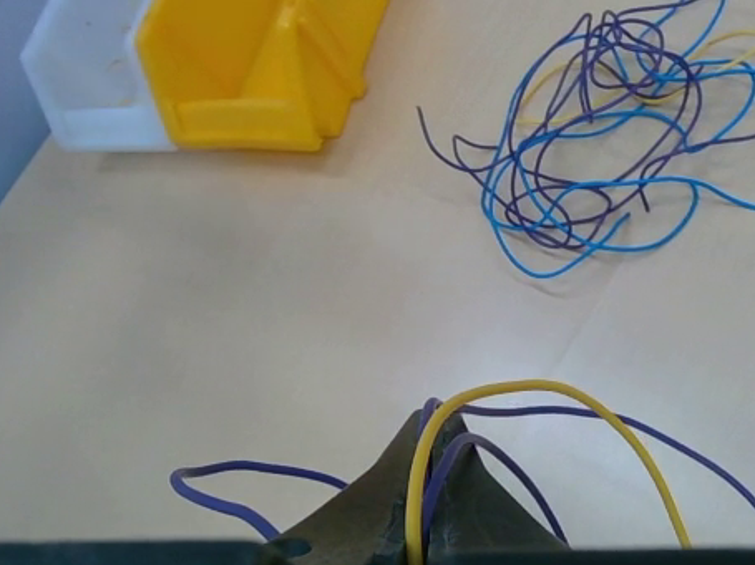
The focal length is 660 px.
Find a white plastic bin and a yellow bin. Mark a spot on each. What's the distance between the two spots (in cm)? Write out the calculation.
White plastic bin: at (78, 57), depth ~ 46.3 cm
Yellow bin: at (254, 38), depth ~ 45.7 cm
Difference in the image plane ~ 12.9 cm
Depth difference = 46.3 - 45.7 = 0.6 cm
Distance = sqrt(difference in the image plane**2 + depth difference**2) = sqrt(12.9**2 + 0.6**2) = 12.9 cm
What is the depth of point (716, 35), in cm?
32.4
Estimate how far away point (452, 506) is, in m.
0.090
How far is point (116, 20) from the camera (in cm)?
48.3
